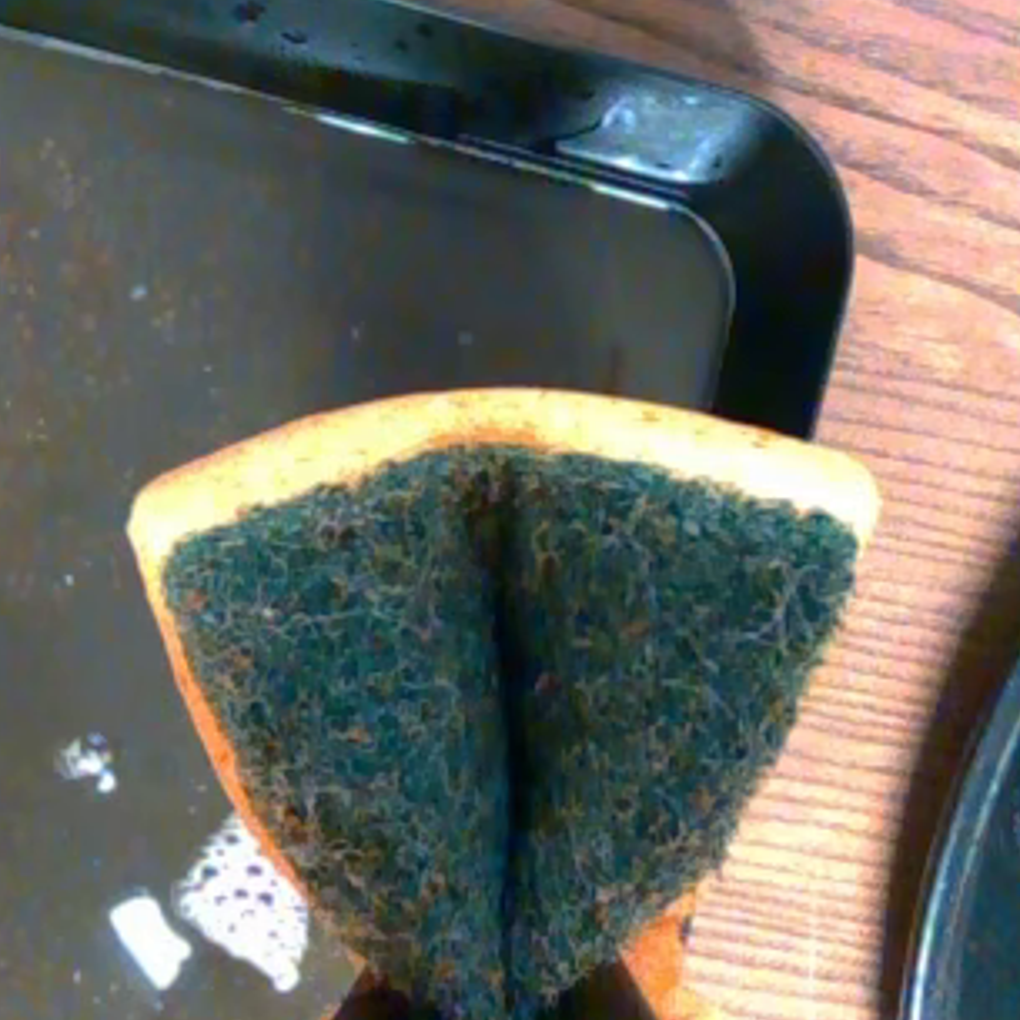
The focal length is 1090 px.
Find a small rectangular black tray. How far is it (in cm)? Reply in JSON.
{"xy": [596, 122], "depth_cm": 18.4}
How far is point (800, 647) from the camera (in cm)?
7.9
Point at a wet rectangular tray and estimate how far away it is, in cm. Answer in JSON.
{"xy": [182, 209], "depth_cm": 19.7}
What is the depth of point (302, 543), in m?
0.077
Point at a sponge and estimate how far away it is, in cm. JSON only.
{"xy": [499, 590], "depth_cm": 8.5}
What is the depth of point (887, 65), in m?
0.211
